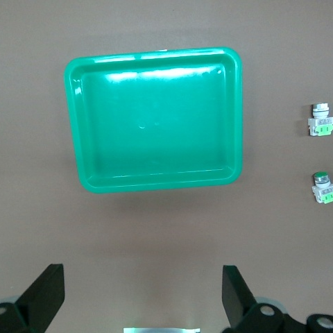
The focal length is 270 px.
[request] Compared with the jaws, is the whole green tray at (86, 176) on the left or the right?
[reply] left
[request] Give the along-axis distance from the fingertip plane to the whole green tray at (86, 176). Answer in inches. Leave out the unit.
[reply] 15.3
